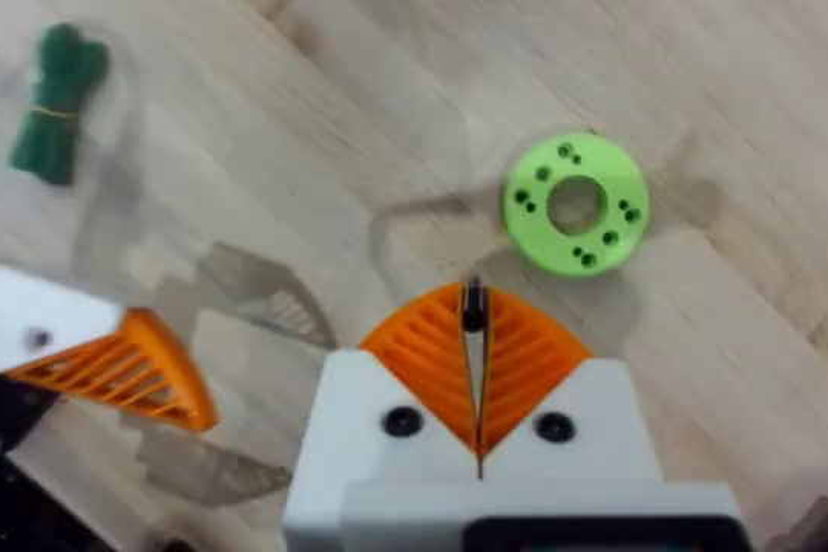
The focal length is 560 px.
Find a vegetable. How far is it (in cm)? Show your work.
Position in the image: (52, 98)
Opposite edges: (37, 175), (81, 31)
Size in pixels = √((81 − 37)² + (175 − 31)²) = 151 px
Real size ≈ 9.6 cm
Distance = focal length × real size / size in pixels = 560 × 9.6 / 151 = 35.6 cm
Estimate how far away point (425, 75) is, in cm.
35.8
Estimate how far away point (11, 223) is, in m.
0.38
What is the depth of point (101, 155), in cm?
37.2
